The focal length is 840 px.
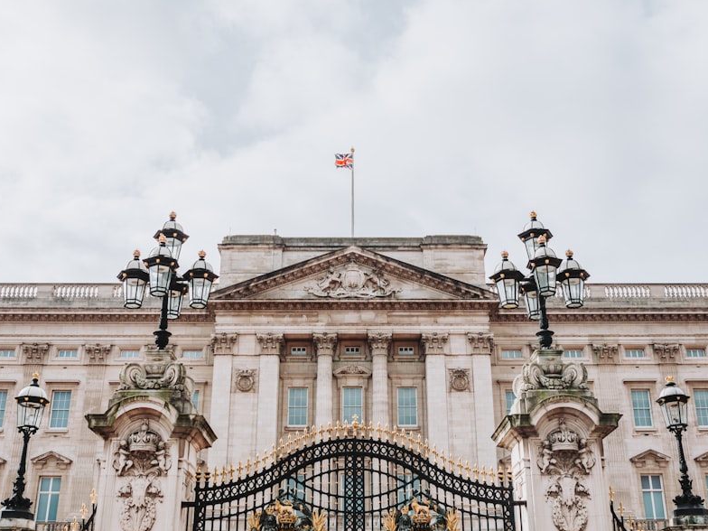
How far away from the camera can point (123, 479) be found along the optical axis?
43.2 ft

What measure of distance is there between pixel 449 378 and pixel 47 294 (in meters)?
21.9

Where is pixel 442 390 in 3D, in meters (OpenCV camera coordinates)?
(4.33, 6.15, 41.42)

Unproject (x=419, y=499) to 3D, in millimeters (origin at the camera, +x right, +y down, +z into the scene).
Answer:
(1059, 3791, 13655)

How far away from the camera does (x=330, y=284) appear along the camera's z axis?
43.7 meters

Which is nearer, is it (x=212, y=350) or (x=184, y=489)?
(x=184, y=489)

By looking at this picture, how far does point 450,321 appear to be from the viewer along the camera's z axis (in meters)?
43.2

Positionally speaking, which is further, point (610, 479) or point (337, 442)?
point (610, 479)

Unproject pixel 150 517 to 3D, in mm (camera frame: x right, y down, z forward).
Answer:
(-3113, 3845, 12897)

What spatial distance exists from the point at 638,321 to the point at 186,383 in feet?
115

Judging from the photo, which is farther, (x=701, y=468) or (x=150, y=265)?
(x=701, y=468)

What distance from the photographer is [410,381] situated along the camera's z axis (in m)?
42.8

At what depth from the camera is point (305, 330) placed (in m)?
42.8

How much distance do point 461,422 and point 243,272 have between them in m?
13.8

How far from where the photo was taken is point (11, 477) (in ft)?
135

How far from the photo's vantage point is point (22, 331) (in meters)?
44.3

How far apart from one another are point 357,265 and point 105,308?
1341cm

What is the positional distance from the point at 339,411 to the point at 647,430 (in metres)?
15.4

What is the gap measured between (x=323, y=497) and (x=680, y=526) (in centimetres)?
1588

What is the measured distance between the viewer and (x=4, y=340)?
145ft

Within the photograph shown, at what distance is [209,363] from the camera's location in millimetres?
43168
